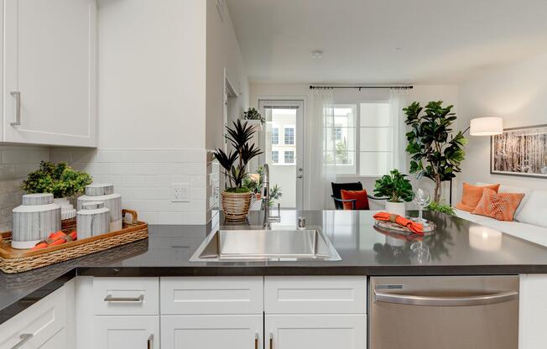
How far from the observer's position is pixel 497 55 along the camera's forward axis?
4.28 metres

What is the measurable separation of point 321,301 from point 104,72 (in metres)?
1.56

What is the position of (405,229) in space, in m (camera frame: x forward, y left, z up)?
(1.58, -0.64, -0.26)

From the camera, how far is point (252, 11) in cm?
298

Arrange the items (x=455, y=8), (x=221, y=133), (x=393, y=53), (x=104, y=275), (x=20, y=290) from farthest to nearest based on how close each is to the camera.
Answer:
(x=393, y=53) → (x=455, y=8) → (x=221, y=133) → (x=104, y=275) → (x=20, y=290)

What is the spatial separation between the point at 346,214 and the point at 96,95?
157cm

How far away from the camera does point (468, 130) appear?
5.52m

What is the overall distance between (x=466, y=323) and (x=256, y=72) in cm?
451

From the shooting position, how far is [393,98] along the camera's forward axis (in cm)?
574

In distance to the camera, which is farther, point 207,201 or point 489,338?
point 207,201

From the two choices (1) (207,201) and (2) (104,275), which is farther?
(1) (207,201)

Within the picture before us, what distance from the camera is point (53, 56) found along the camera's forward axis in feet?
4.35

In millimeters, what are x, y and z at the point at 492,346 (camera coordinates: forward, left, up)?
(1108, -741, -579)

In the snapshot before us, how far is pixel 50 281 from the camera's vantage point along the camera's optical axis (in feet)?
3.13

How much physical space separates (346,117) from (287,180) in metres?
1.55

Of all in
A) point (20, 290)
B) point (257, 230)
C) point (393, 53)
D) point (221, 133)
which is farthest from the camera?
point (393, 53)

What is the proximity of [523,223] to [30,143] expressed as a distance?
4.51 metres

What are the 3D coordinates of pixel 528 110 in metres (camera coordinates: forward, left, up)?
(4.32, -3.36, 0.85)

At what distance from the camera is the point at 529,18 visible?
3.14 meters

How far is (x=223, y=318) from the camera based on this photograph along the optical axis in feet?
3.63

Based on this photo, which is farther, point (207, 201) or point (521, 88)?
point (521, 88)

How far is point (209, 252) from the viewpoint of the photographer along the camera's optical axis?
56.4 inches

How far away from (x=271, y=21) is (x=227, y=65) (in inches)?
31.0
